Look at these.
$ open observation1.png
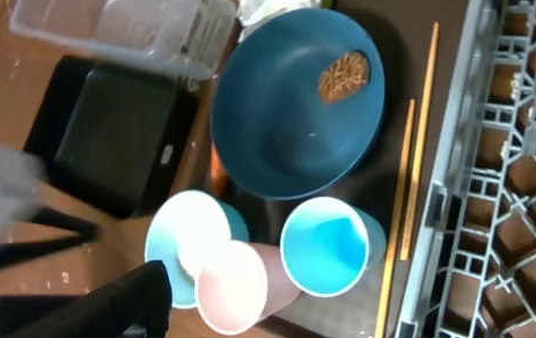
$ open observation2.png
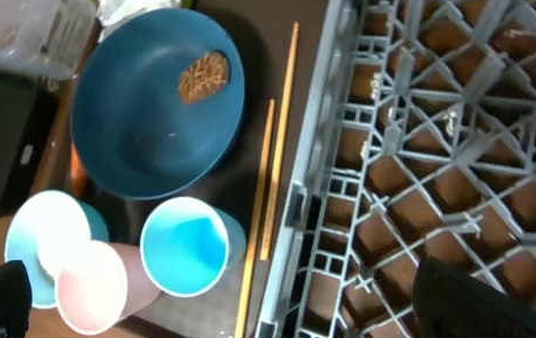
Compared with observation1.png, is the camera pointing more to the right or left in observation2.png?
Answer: right
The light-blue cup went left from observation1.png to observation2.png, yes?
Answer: yes
